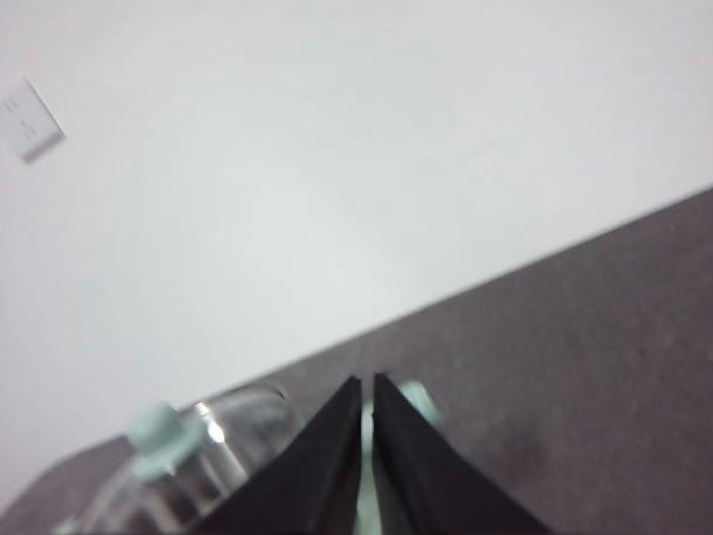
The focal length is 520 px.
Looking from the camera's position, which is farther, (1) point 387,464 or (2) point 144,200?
(2) point 144,200

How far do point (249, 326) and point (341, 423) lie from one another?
0.81 metres

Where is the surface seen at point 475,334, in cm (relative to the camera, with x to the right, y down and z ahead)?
(14.6, 8.3, 64.2)

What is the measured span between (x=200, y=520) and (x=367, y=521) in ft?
1.03

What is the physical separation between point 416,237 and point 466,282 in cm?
10.2

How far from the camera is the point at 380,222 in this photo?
784 millimetres

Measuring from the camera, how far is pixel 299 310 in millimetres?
859

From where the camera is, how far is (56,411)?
1023 mm

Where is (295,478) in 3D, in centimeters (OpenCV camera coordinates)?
(-0.9, 3.2, 7.9)

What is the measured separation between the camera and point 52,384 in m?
1.00

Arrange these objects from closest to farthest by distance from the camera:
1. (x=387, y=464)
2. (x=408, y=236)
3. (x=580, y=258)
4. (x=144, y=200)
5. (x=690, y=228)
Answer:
(x=387, y=464)
(x=690, y=228)
(x=580, y=258)
(x=408, y=236)
(x=144, y=200)

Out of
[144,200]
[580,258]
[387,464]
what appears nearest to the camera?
[387,464]

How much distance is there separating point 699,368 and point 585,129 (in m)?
0.38

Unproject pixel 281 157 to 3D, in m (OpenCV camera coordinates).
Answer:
(-0.111, -0.164, 0.779)

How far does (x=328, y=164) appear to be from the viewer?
2.522ft

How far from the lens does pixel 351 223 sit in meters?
0.79

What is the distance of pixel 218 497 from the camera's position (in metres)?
0.36

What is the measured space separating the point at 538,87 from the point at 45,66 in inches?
28.12

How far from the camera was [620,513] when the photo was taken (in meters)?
0.33

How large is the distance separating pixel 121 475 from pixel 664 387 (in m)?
0.41

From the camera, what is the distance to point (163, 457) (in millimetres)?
325

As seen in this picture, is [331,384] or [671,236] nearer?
[671,236]

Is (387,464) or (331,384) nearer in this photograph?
(387,464)
